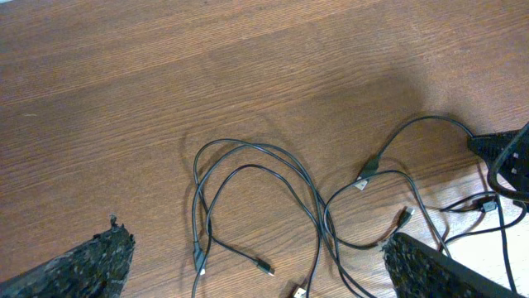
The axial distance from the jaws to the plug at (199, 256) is 158 mm.
